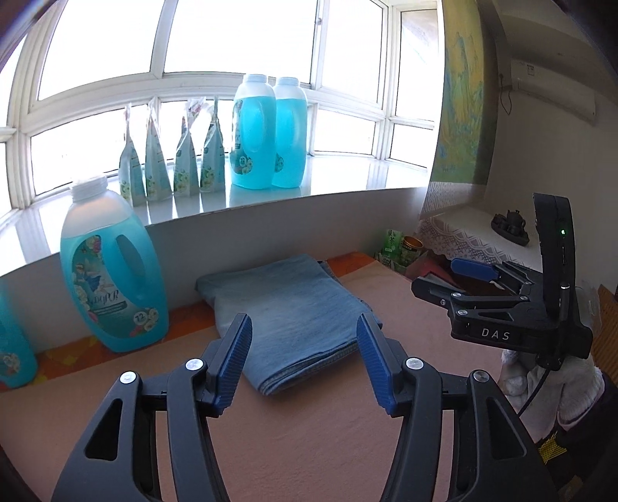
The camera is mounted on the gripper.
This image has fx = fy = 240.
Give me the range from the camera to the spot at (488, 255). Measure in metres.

I'd estimate 0.773 metres.

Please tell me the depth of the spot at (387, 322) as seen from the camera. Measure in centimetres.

The camera is 46.5 centimetres from the spot at (387, 322).

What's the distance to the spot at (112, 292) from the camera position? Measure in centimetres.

28.0 centimetres or so.

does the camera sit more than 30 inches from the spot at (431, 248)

Yes.

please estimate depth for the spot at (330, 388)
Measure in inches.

12.7 inches.

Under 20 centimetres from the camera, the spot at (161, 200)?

No.

